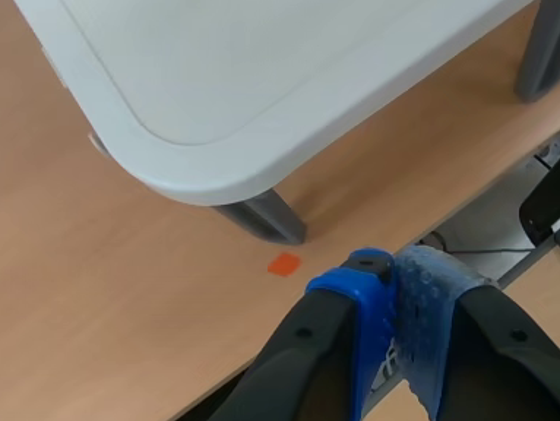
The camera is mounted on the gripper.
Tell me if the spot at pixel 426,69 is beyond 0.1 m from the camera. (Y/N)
Y
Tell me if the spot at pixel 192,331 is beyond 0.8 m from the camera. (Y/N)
N
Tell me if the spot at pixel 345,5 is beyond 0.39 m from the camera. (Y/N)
N
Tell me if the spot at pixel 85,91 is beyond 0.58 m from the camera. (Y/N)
N
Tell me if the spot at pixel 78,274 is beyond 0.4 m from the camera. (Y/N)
Y
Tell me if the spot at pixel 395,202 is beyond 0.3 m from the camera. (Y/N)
Y
